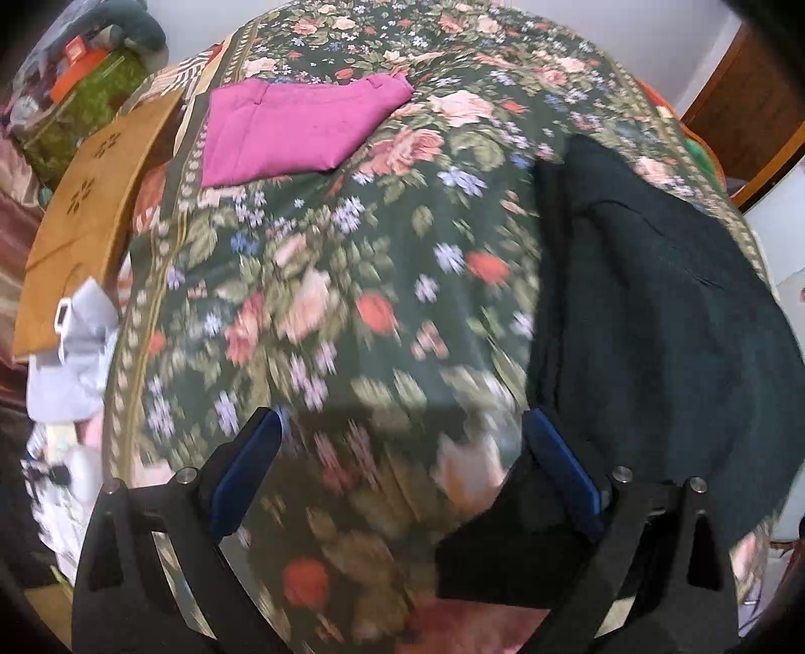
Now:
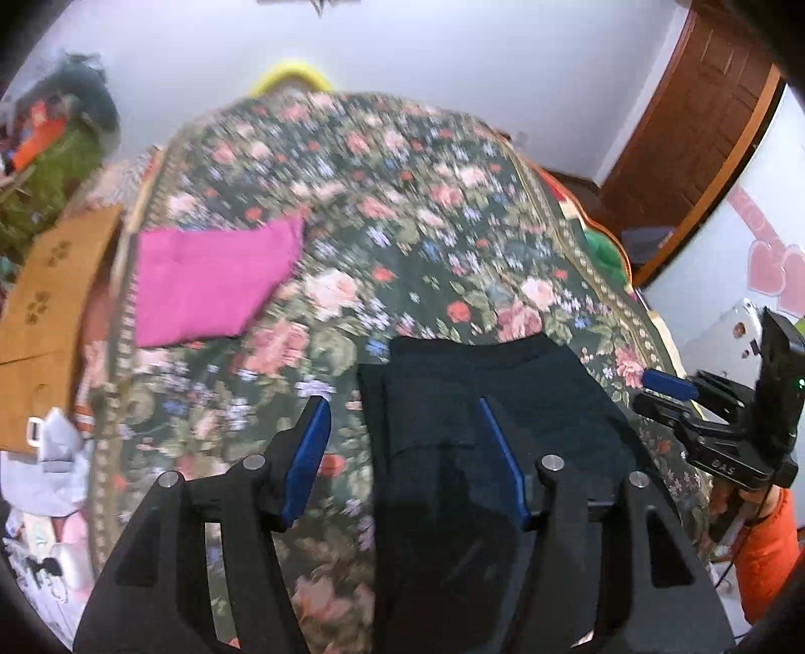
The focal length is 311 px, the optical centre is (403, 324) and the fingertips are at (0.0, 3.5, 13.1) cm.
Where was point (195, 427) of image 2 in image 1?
[274, 257]
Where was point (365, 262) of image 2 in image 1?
[492, 92]
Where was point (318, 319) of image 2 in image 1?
[452, 126]
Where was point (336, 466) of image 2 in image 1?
[493, 270]
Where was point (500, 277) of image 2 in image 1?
[622, 141]
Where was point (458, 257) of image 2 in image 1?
[580, 115]
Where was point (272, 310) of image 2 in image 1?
[390, 124]
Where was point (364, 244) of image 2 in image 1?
[486, 79]
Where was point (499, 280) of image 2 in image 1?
[621, 145]
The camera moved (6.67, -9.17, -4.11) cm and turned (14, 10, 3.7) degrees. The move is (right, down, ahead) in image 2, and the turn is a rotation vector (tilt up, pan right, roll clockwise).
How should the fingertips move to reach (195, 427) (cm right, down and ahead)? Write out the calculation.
Same point in image 1: (274, 257)
Lens distortion: too large to triangulate
Estimated depth ≈ 24.4 cm
Right of the camera ≈ -20.6 cm
Down from the camera ≈ 10.1 cm
Offset = (right, down, depth) - fingertips = (-20.6, 10.1, 24.4) - (0.0, 3.5, 13.1) = (-20.6, 6.6, 11.3) cm
Is that point where the fingertips would close? no
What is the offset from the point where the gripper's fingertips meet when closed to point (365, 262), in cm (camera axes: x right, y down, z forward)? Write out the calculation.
Same point in image 1: (492, 92)
Lens distortion: too large to triangulate
Estimated depth ≈ 31.5 cm
Right of the camera ≈ -4.0 cm
Down from the camera ≈ -6.5 cm
Offset = (right, down, depth) - fingertips = (-4.0, -6.5, 31.5) - (0.0, 3.5, 13.1) = (-4.0, -10.0, 18.4) cm
Is that point where the fingertips would close? no
